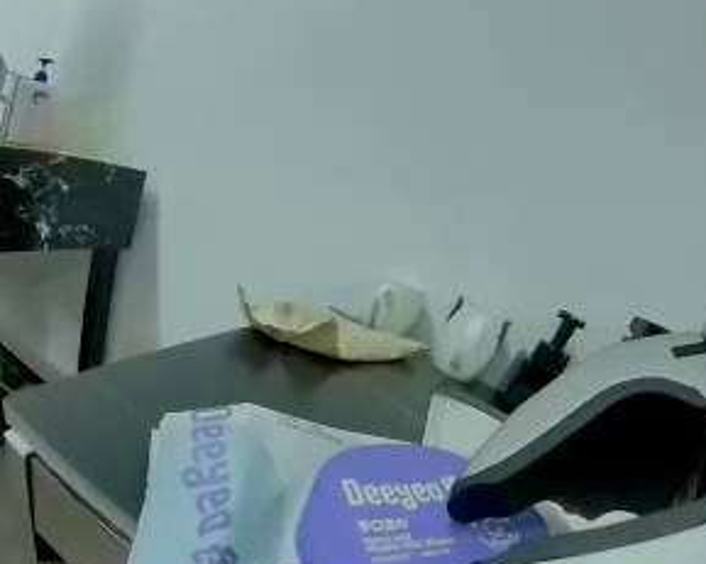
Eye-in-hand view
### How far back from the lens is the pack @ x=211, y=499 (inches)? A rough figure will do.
It's 4 in away.

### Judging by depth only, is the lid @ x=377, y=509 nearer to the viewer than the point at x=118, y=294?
Yes

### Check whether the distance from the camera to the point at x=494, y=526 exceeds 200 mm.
No

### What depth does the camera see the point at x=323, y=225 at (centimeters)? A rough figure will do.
Around 55 cm.

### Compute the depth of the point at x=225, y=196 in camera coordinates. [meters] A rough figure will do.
Roughly 0.59 m from the viewpoint.

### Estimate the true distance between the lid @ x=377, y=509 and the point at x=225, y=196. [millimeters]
Close to 565 mm.

